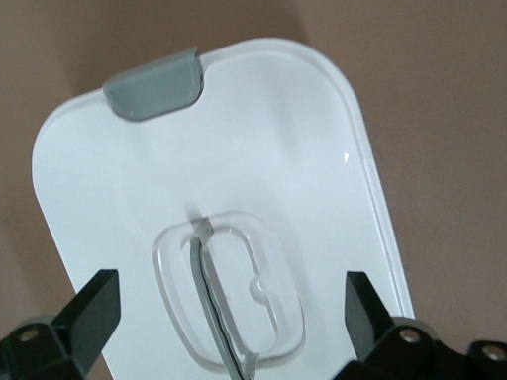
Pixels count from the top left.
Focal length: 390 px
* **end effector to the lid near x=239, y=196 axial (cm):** 8.5
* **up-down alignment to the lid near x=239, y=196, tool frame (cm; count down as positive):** -2.3
